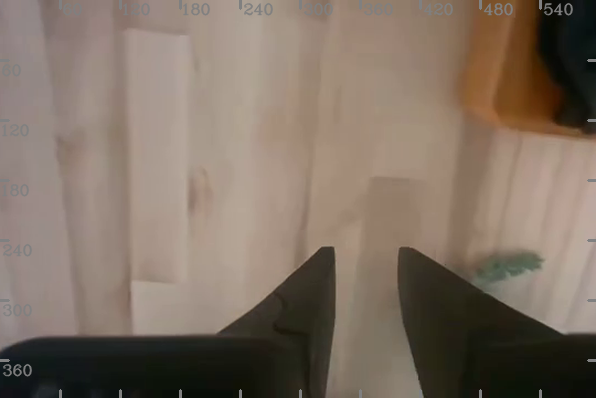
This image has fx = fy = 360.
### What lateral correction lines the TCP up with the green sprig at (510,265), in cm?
14.2 to the right

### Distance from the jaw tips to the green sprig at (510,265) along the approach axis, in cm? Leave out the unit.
17.7

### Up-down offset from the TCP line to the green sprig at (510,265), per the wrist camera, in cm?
10.8 down

